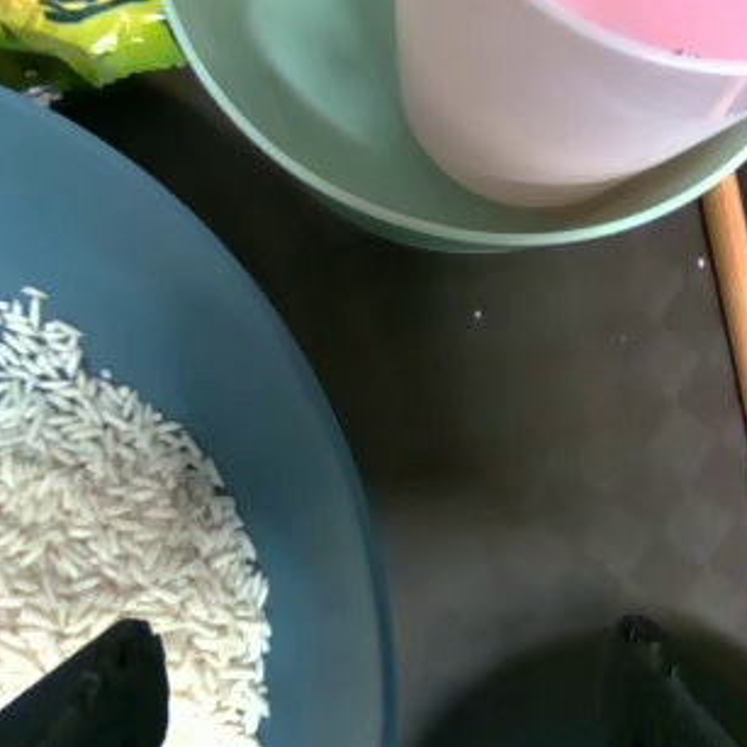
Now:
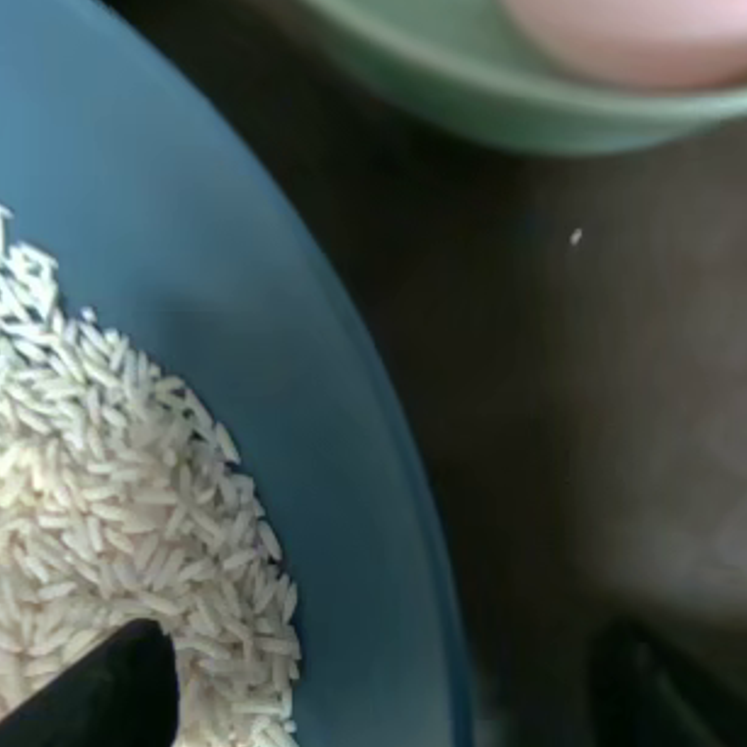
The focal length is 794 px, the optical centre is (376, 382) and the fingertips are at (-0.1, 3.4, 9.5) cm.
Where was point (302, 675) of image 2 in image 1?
[271, 649]
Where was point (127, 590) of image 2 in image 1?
[139, 583]
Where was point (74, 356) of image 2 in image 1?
[94, 406]
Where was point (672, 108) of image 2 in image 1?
[526, 238]
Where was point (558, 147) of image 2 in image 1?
[462, 250]
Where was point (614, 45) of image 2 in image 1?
[497, 180]
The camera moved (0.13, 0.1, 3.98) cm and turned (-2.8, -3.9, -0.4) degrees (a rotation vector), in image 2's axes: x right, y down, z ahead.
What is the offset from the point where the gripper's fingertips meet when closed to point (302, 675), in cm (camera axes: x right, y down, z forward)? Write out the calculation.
In image 1: (271, 649)
Lens distortion: small
With the camera's turn undone = (271, 649) rotated by (2.8, 3.9, 0.4) degrees = (325, 604)
Disparity in y = 604 - 675 = -71 px
Pixels from centre = 604 - 382 = 222 px
Depth = (focal length × move down - pixels from centre × move ahead) / disparity = (794 × 0.1 - 222 × 3.98) / (-71) = (79.4 - 883.56) / (-71) = -804.16 / (-71) = 11.3 cm
Right of the camera = (x - centre x) × depth / focal length = (302 - 376) × 11.3 / 794 = -1.1 cm
Down from the camera = (y - centre y) × depth / focal length = (675 - 382) × 11.3 / 794 = 4.2 cm
Offset = (right, down, depth) - fingertips = (-1.1, 4.2, 11.3) - (-0.1, 3.4, 9.5) = (-1.0, 0.8, 1.8) cm
Would the fingertips close on that exact spot? maybe
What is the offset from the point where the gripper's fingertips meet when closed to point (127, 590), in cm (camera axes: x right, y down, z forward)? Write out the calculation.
In image 1: (139, 583)
Lens distortion: small
With the camera's turn undone = (139, 583) rotated by (2.8, 3.9, 0.4) degrees = (198, 538)
Disparity in x = 198 - 127 = 71 px
Pixels from centre = 198 - 376 = -178 px
Depth = (focal length × move right - pixels from centre × move ahead) / disparity = (794 × 0.13 - (-178) × 3.98) / 71 = (103.22 - (-708.44)) / 71 = 811.66 / 71 = 11.4 cm
Right of the camera = (x - centre x) × depth / focal length = (127 - 376) × 11.4 / 794 = -3.6 cm
Down from the camera = (y - centre y) × depth / focal length = (590 - 382) × 11.4 / 794 = 3.0 cm
Offset = (right, down, depth) - fingertips = (-3.6, 3.0, 11.4) - (-0.1, 3.4, 9.5) = (-3.5, -0.4, 1.9) cm
Would the fingertips close on that exact spot? no
